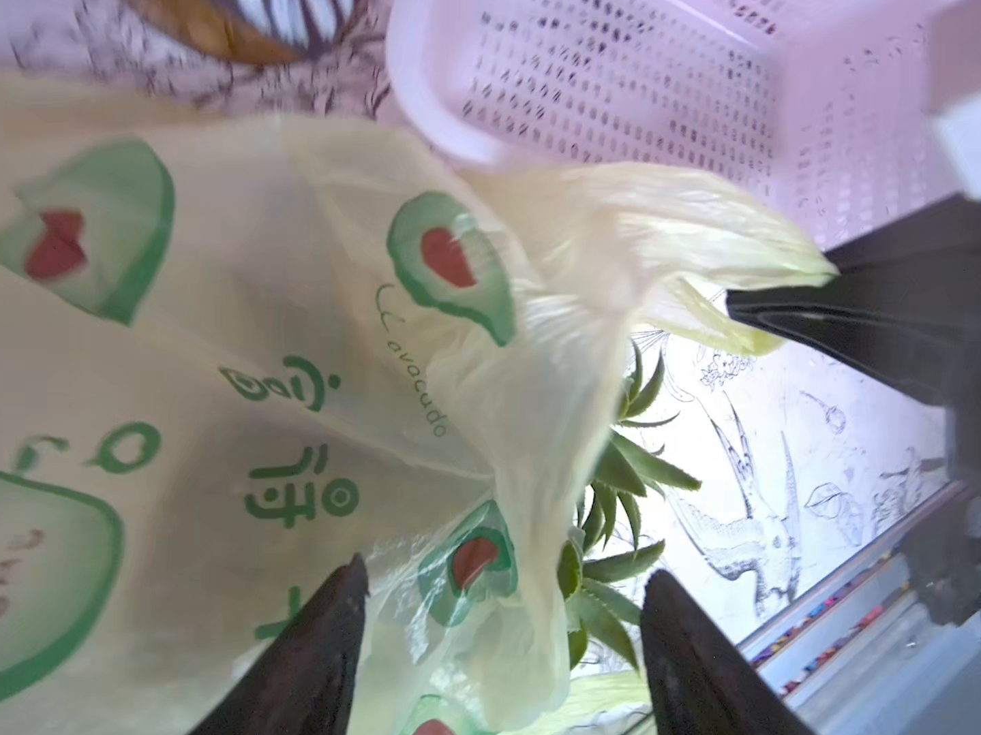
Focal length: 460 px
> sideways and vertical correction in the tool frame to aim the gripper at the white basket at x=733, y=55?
Move 18.6 cm right and 11.0 cm up.
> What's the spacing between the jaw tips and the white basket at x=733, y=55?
That's about 42.7 cm.
